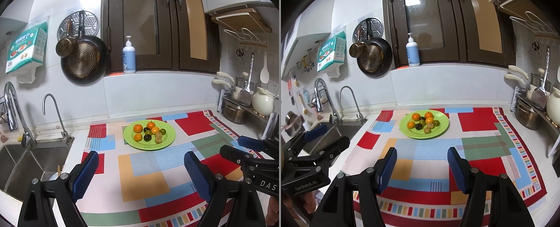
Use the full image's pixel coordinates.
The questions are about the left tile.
Determine the additional camera distance of the surface at (81, 126) over the pan located at (84, 61).
14.5 cm
Work out how far the surface at (192, 86) is from the colourful patchwork mat located at (146, 181).
54.0 cm
The colourful patchwork mat located at (146, 181) nearer to the lens than the pump bottle located at (128, 56)? Write 1 for yes and 0 for no.
1
What's the distance to the green plate located at (169, 139) from the camera position?
44.1 cm
